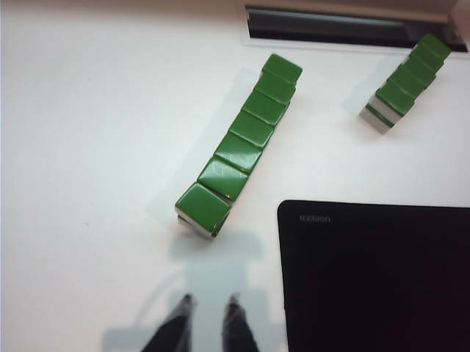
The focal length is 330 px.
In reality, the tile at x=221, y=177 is 1.7 inches wide.
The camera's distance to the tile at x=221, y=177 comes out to 12.9 inches.
